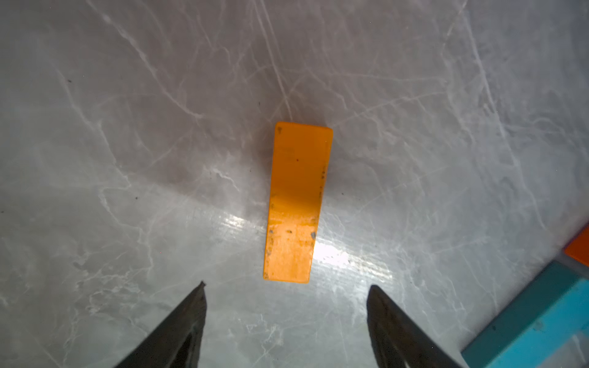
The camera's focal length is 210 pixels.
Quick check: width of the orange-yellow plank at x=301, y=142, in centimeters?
approx. 2.7 cm

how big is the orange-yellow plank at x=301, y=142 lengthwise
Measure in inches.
approx. 3.4 in

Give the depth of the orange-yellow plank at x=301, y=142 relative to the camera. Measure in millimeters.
approx. 101 mm

